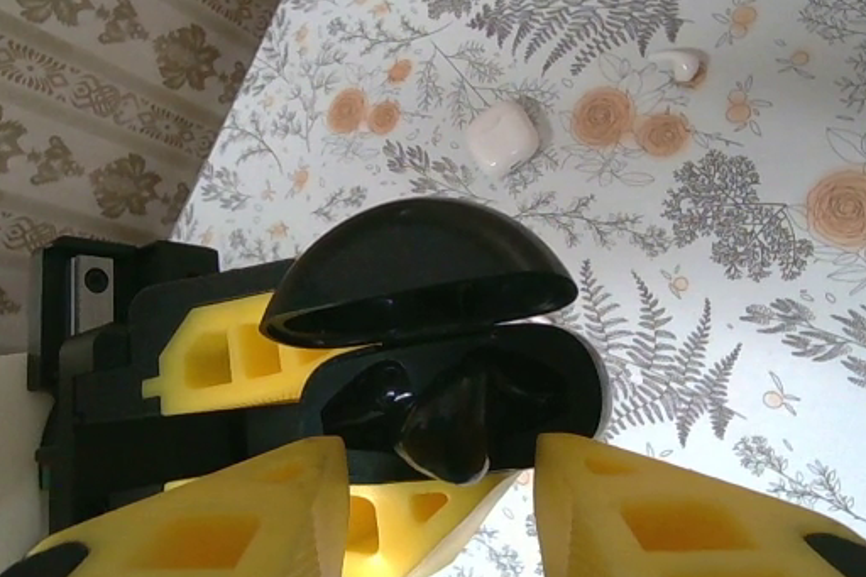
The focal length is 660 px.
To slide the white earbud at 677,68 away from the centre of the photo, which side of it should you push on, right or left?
left
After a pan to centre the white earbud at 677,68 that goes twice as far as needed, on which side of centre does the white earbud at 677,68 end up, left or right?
left
